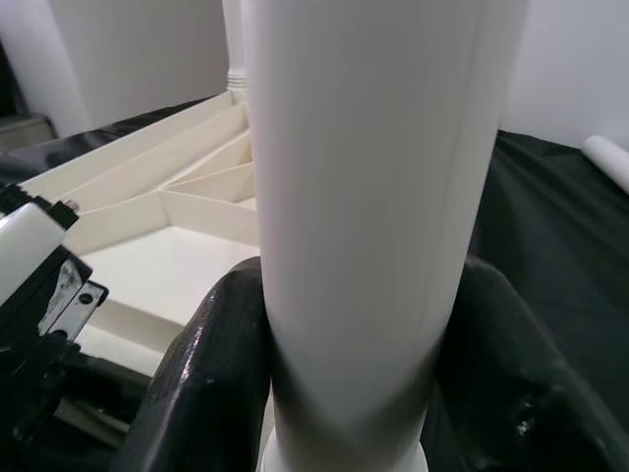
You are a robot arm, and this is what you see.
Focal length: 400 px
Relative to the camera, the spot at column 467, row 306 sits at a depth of 2.6 inches.
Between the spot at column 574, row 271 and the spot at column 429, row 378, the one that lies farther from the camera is the spot at column 574, row 271.
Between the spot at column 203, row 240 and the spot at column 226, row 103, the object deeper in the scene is the spot at column 226, row 103.
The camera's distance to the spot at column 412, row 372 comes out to 2.6 inches.
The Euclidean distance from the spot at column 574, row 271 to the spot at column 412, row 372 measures 9.9 inches.
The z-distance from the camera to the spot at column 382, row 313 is 2.3 inches.
